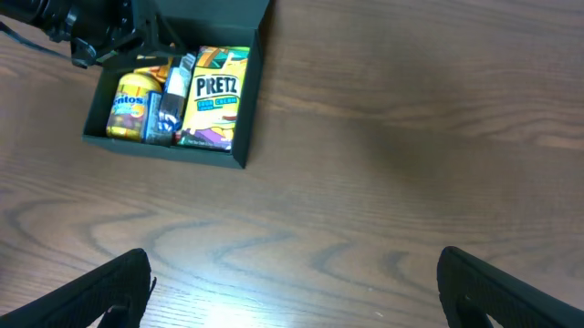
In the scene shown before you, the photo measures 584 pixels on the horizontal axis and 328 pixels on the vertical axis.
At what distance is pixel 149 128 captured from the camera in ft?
1.307

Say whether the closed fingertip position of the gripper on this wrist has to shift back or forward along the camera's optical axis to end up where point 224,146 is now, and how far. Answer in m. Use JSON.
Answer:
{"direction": "forward", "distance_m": 0.288}

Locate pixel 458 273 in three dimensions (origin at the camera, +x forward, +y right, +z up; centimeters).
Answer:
(8.0, 4.6, -3.0)

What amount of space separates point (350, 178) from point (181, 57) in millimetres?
295

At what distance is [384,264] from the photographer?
0.399 m

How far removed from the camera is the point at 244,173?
0.432m

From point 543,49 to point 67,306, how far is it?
2.123 feet

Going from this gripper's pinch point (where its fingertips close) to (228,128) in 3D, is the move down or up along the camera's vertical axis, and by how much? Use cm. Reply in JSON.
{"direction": "up", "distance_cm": 7.9}

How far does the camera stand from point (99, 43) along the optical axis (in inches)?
11.30

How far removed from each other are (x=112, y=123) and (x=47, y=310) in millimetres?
386

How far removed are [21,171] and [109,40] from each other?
303mm

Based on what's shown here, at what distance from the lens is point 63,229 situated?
0.419 metres

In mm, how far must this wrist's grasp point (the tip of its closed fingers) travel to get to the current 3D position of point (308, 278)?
326

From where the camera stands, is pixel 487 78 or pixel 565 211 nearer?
pixel 565 211

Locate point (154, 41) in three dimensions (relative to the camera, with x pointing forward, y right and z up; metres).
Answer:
(0.305, -0.139, 0.126)

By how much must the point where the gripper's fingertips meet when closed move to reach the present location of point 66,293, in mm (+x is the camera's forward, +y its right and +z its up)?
(-26, -52, 4)

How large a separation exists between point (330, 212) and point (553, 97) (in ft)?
1.278

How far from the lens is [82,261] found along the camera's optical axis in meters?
0.408

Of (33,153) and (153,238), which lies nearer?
(153,238)

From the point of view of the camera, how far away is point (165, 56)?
1.123 feet

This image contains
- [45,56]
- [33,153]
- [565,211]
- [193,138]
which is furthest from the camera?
[45,56]

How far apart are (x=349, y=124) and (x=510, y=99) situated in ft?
0.828

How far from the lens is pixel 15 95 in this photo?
1.546 ft

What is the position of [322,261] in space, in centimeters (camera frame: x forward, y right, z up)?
(40.2, 4.5, -13.4)

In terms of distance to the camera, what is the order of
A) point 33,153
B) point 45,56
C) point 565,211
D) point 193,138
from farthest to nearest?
point 45,56 > point 33,153 > point 565,211 > point 193,138

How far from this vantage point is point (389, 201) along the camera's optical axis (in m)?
0.418

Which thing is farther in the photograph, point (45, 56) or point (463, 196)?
point (45, 56)
